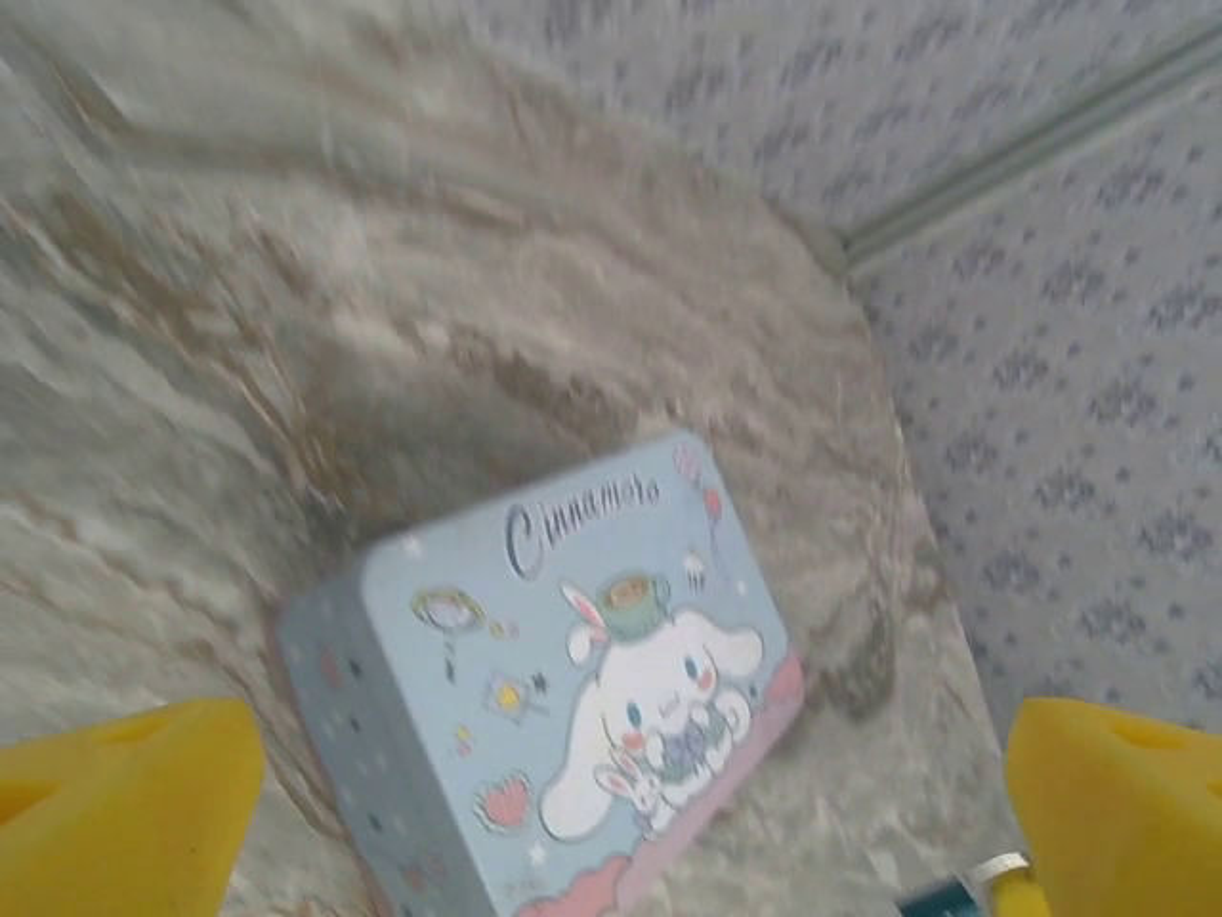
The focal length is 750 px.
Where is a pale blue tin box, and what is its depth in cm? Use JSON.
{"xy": [545, 677], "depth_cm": 22.7}
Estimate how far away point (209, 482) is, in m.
0.249
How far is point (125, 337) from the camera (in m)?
0.245
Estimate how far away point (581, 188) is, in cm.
45.6
